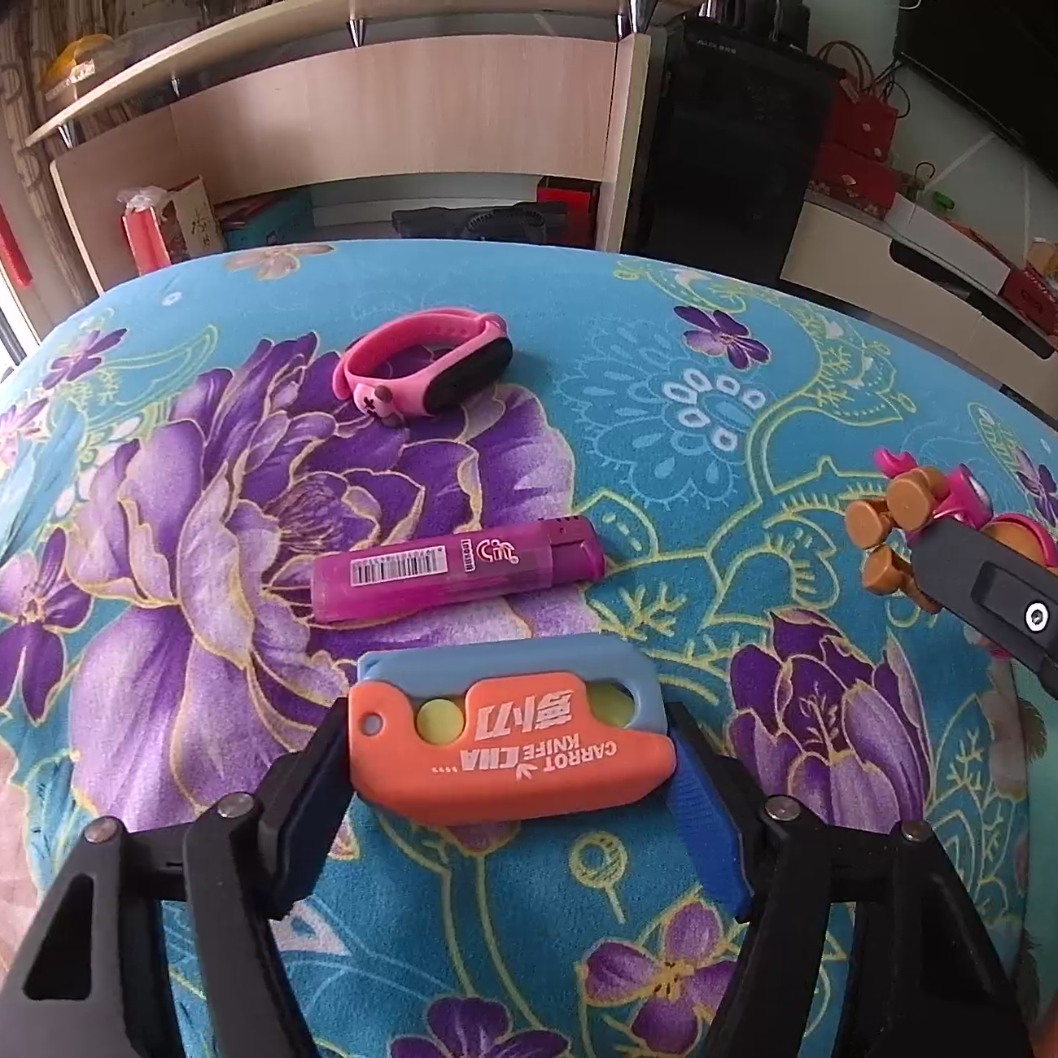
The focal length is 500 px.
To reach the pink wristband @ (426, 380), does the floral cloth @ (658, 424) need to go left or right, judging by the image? Left.
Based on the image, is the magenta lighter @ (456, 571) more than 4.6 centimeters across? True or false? False.
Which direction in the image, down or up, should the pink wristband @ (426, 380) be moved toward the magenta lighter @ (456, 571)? Down.
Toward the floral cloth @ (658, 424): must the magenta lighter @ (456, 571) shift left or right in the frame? Right.
